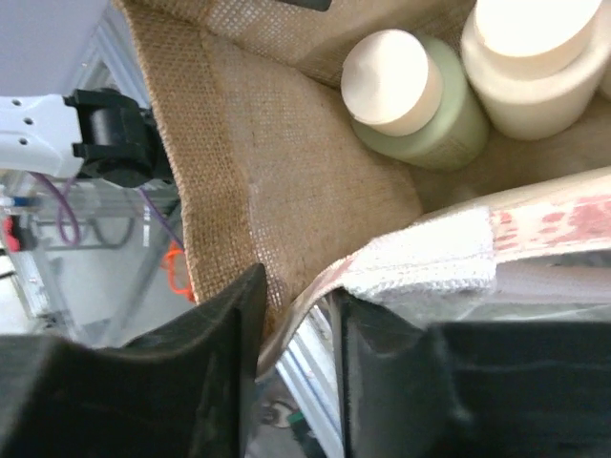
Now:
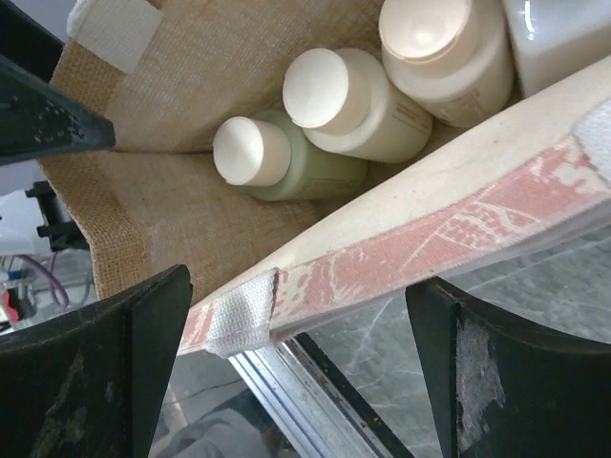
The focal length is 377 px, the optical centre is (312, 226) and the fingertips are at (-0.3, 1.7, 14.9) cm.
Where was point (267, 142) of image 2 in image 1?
[431, 69]
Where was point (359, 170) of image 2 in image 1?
[482, 140]
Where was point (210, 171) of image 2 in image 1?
[333, 106]
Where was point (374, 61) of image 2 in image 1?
out of view
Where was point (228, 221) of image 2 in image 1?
[347, 182]
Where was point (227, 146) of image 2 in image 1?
[371, 67]
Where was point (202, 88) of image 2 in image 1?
out of view
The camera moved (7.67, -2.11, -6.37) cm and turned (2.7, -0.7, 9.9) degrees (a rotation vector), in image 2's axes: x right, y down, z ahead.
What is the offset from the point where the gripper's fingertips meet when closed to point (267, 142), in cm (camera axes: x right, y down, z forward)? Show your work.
In image 1: (431, 69)
Lens distortion: small
Corrected for the turn = (431, 69) rotated by (-2.7, 0.7, -9.9) degrees = (407, 71)
Shift in x = 407 - 267 = 140 px
Pixels from centre = 407 - 312 = 95 px
Depth = (focal length * move right - pixels from centre * move ahead) / shift = (377 * 7.67 - 95 * (-6.37)) / 140 = (2891.59 - (-605.15)) / 140 = 3496.74 / 140 = 25.0 cm
Right of the camera = (x - centre x) * depth / focal length = (267 - 312) * 25.0 / 377 = -3.0 cm
Down from the camera = (y - centre y) * depth / focal length = (142 - 226) * 25.0 / 377 = -5.6 cm
Offset = (right, down, depth) - fingertips = (-3.0, -5.6, 25.0) - (-0.3, 1.7, 14.9) = (-2.7, -7.3, 10.1) cm
Would the fingertips close on that exact spot? no
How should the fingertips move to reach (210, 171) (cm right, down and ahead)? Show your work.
In image 1: (333, 106)
Lens distortion: small
Corrected for the turn = (333, 106) rotated by (-2.7, 0.7, -9.9) degrees = (318, 123)
Shift in x = 318 - 210 = 108 px
Pixels from centre = 318 - 312 = 6 px
Depth = (focal length * move right - pixels from centre * move ahead) / shift = (377 * 7.67 - 6 * (-6.37)) / 108 = (2891.59 - (-38.22)) / 108 = 2929.81 / 108 = 27.1 cm
Right of the camera = (x - centre x) * depth / focal length = (210 - 312) * 27.1 / 377 = -7.3 cm
Down from the camera = (y - centre y) * depth / focal length = (171 - 226) * 27.1 / 377 = -4.0 cm
Offset = (right, down, depth) - fingertips = (-7.3, -4.0, 27.1) - (-0.3, 1.7, 14.9) = (-7.0, -5.7, 12.2) cm
Would the fingertips close on that exact spot? no
